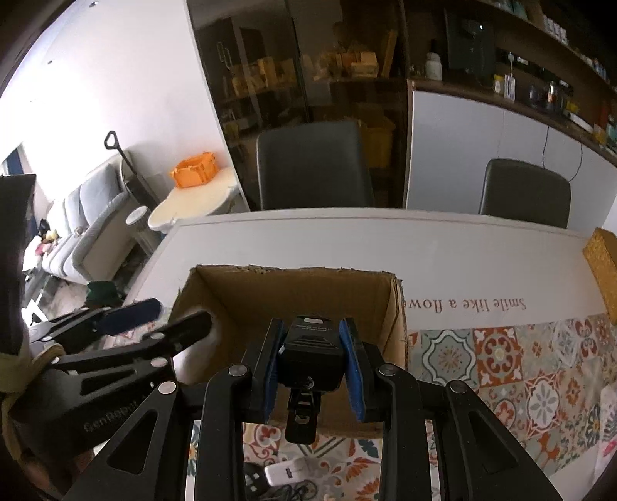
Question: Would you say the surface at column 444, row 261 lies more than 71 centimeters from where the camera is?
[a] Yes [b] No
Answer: [b] No

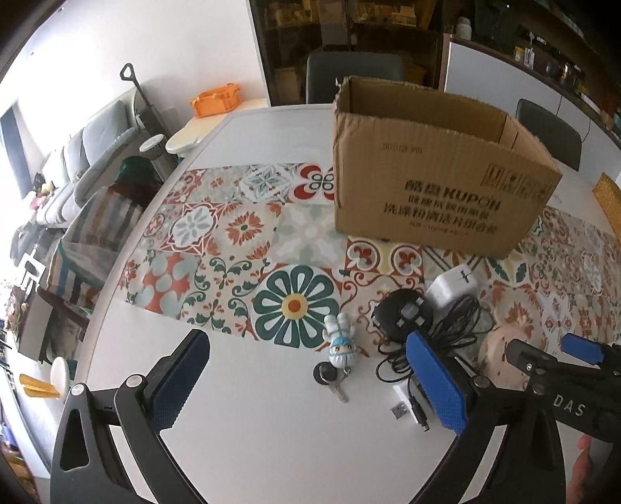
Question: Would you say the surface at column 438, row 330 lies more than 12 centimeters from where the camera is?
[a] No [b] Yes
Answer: [b] Yes

